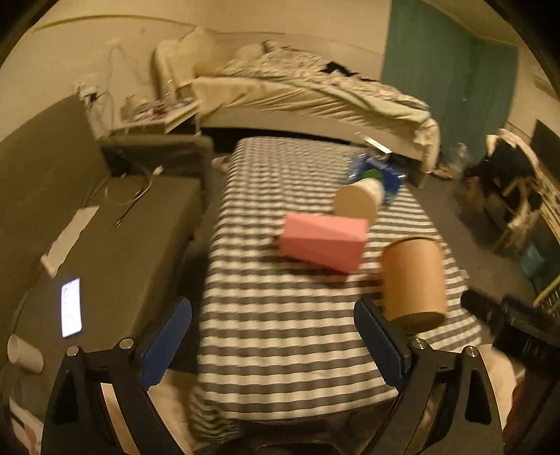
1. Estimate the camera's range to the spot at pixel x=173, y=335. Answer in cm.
Approximately 8.3 cm.
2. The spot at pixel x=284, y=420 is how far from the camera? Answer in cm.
Close to 14.3 cm.
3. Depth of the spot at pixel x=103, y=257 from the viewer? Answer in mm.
Maybe 469 mm.
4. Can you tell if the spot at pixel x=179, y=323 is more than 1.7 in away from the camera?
yes
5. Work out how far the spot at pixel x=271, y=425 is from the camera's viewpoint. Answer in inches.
Approximately 5.6 in.
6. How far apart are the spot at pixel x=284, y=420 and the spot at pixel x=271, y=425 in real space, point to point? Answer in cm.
Approximately 1.4 cm.
